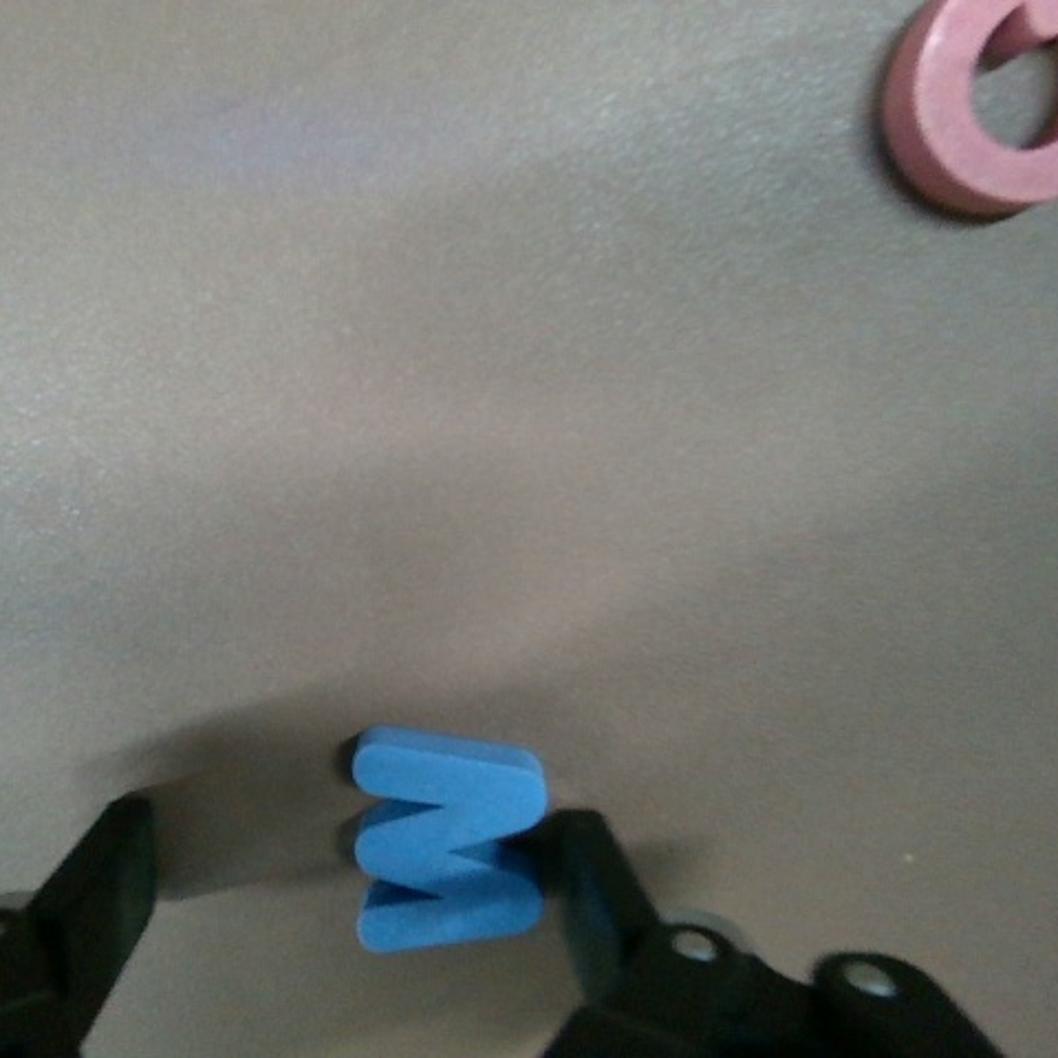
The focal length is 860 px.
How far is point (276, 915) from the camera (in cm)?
15.0
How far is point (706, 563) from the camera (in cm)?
13.5
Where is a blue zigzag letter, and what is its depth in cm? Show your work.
Location: (450, 887)
Edges: (449, 737), (449, 942)
Span in the image = 942 - 737 = 205 px
Real span ≈ 3.5 cm
Depth = focal length * real span / span in the image = 860 * 3.5 / 205 = 14.7 cm
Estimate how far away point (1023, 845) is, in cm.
14.3
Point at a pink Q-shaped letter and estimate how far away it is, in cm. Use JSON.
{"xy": [955, 164], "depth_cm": 11.6}
